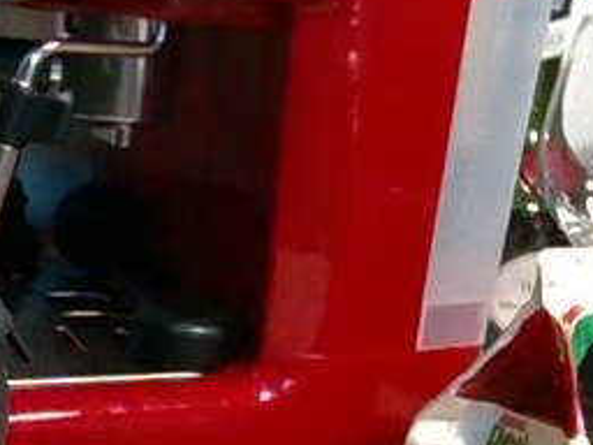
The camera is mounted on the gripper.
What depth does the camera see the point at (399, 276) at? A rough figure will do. 37 centimetres
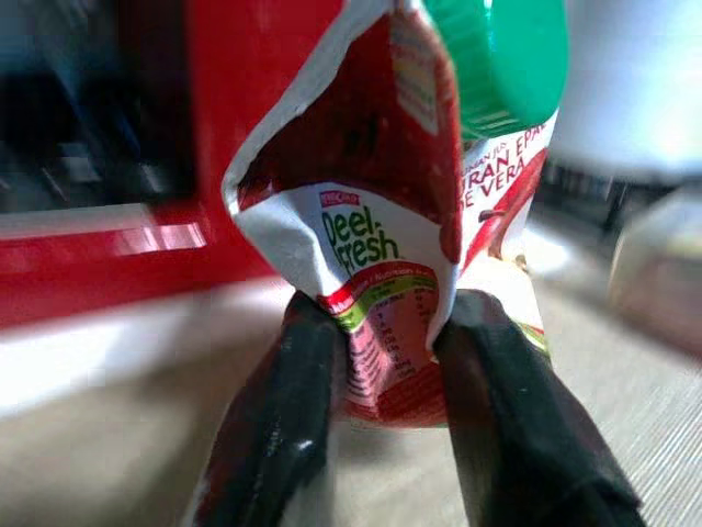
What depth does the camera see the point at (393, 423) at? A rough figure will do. 10 centimetres
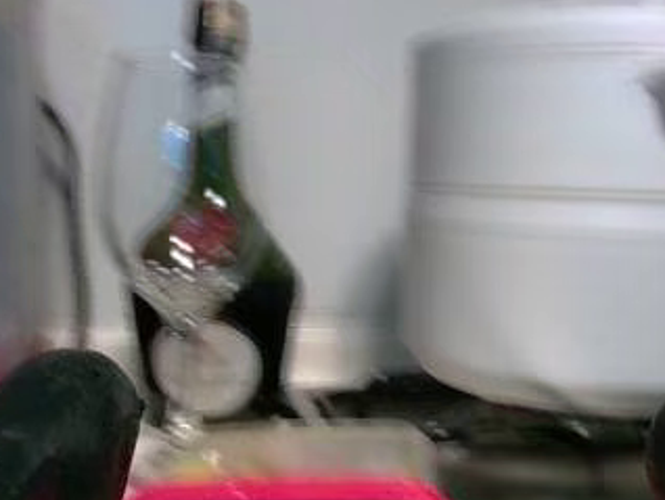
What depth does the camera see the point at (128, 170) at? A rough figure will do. 56 centimetres
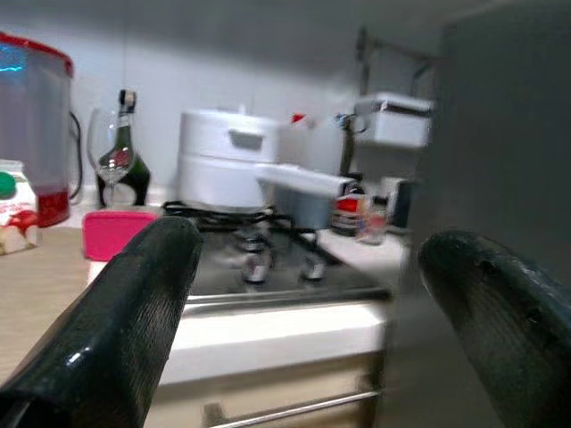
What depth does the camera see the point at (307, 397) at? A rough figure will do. 39 centimetres
